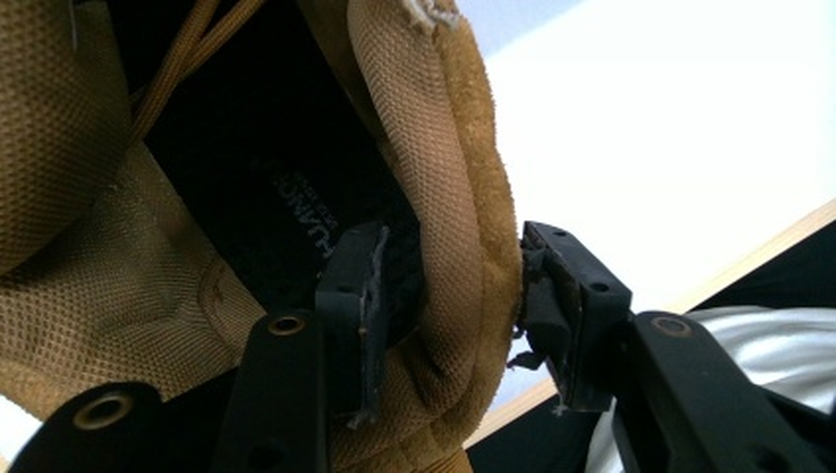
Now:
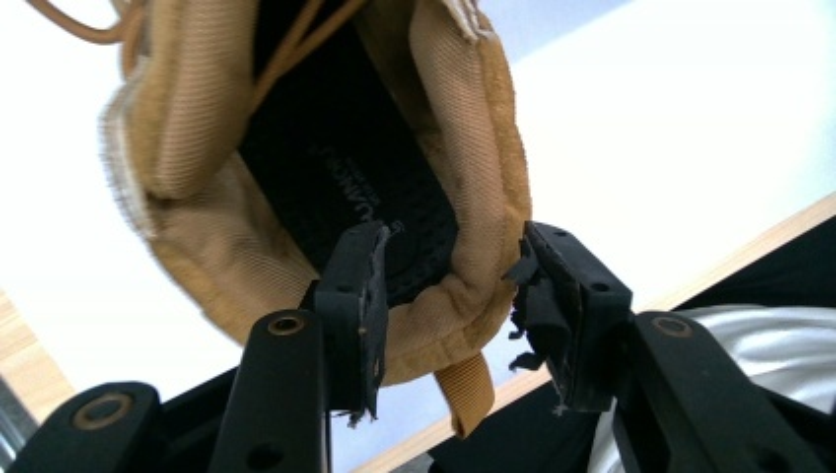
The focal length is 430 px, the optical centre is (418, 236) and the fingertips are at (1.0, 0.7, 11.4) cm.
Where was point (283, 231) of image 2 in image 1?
[220, 264]
